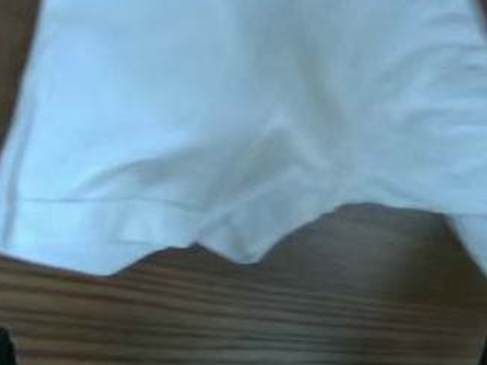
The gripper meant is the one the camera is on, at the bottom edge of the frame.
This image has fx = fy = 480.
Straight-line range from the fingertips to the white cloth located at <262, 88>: 19.4 cm.
